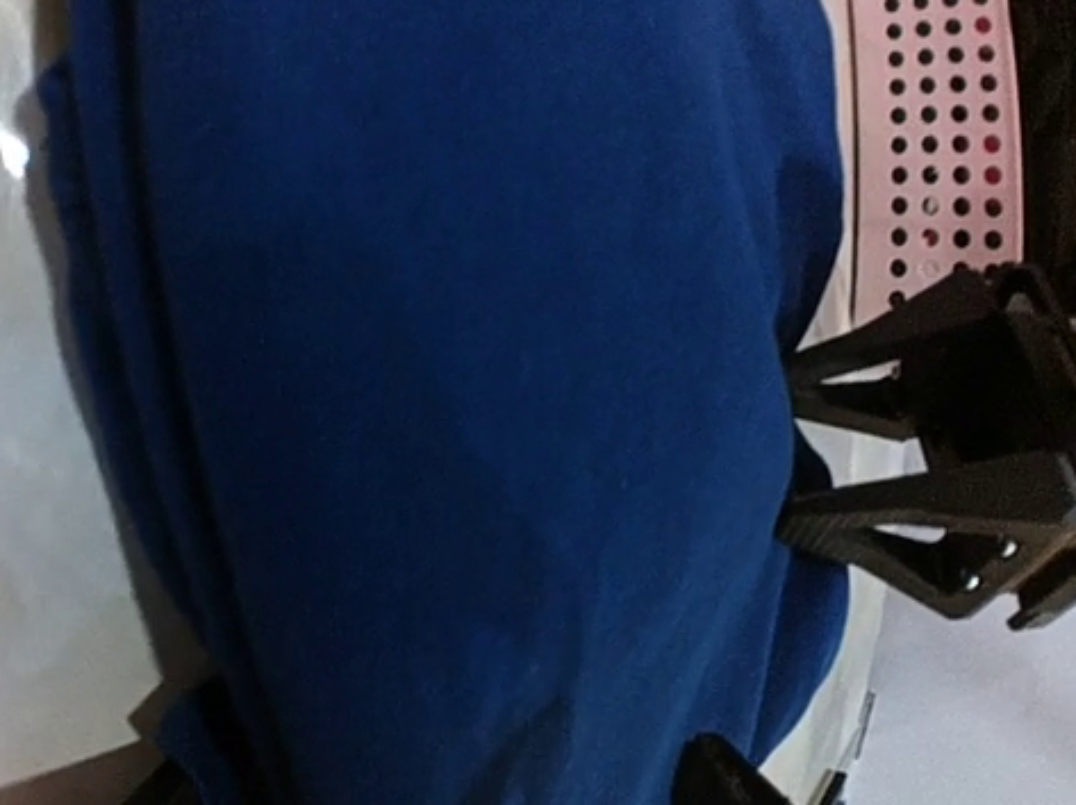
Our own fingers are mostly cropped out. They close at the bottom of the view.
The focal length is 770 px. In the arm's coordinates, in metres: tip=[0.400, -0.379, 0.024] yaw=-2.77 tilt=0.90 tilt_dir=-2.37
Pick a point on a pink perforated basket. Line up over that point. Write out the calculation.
Pink perforated basket: pixel (940, 162)
Where the gripper would land: (404, 753)
Error right in the picture ≈ 0.317 m
Error up in the picture ≈ 0.127 m
Picture right, in the arm's axes = (cos(yaw), sin(yaw)) = (cos(-2.77), sin(-2.77)) = (-0.932, -0.363)
Picture up, in the arm's axes = (-sin(yaw), cos(yaw)) = (0.363, -0.932)
Move = error right · picture right + error up · picture up = 0.317 · (-0.932, -0.363) + 0.127 · (0.363, -0.932) = (-0.249, -0.233) m
Goal = tip + move = (0.400, -0.379) + (-0.249, -0.233) = (0.151, -0.612) m
Length of the move = √((-0.249)² + (-0.233)²) = 0.341 m
Already lined up (within 0.02 m)? 0.341 ≥ 0.02, so no
